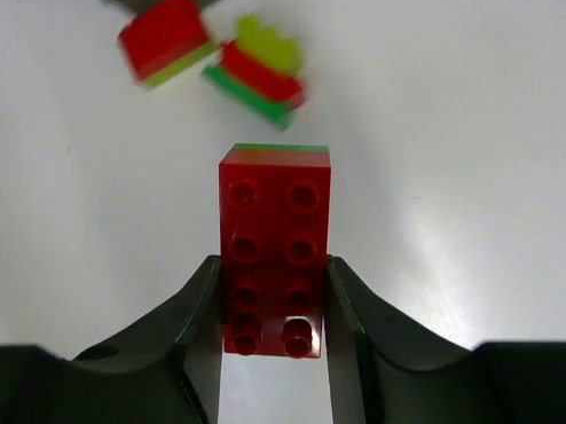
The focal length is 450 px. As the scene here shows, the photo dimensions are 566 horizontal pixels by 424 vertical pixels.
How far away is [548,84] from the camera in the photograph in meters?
0.289

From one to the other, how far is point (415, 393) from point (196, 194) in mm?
298

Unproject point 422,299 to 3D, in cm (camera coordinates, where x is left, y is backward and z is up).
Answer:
(-9.4, -30.4, -5.9)

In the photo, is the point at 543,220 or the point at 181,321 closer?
the point at 181,321

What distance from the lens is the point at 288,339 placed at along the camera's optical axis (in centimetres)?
13.8

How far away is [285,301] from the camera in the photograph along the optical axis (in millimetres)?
134

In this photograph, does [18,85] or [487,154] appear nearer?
[487,154]

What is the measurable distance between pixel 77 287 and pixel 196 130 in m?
0.156

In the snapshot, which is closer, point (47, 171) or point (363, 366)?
point (363, 366)

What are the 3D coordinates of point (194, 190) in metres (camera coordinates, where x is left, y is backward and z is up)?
(0.066, -0.336, 0.016)

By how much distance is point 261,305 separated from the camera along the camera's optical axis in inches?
5.38

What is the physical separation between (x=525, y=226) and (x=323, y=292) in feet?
0.702

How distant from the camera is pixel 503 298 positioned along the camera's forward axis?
294 millimetres

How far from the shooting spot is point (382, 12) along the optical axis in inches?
12.19

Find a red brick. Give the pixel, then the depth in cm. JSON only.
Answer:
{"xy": [275, 254], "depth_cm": 13.1}

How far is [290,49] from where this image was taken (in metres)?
0.291

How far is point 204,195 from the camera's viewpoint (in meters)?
0.334

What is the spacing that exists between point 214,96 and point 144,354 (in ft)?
0.931
